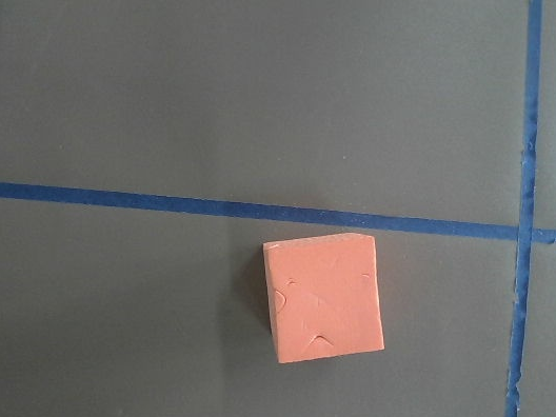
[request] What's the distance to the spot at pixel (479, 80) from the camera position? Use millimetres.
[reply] Roughly 332 mm
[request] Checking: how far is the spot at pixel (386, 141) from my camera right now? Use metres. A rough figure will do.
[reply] Roughly 0.33 m
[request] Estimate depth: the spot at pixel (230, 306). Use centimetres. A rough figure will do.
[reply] Roughly 32 cm
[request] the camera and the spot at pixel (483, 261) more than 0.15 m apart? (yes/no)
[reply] Yes
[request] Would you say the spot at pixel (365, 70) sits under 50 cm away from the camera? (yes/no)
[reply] Yes
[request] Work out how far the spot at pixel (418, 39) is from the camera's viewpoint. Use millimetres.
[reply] Roughly 330 mm
